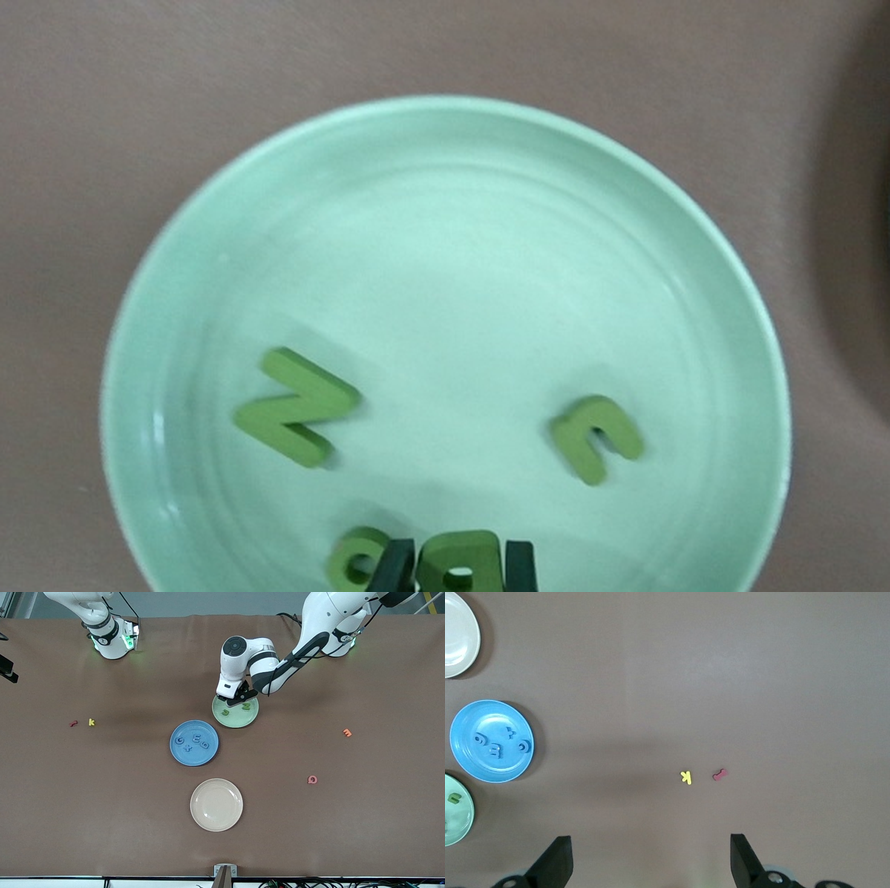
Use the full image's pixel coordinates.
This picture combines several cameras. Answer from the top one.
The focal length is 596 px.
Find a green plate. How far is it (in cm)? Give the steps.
Pixel: (445, 198)
Opposite edges: (107, 360), (782, 374)
Size in the image = √((782 − 107)² + (374 − 360)²) = 675 px
Physical size ≈ 18.7 cm
Depth = focal length × physical size ÷ size in the image = 596 × 18.7 ÷ 675 = 16.5 cm
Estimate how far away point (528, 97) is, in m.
0.175
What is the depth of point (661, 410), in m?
0.188
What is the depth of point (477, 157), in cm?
16.6
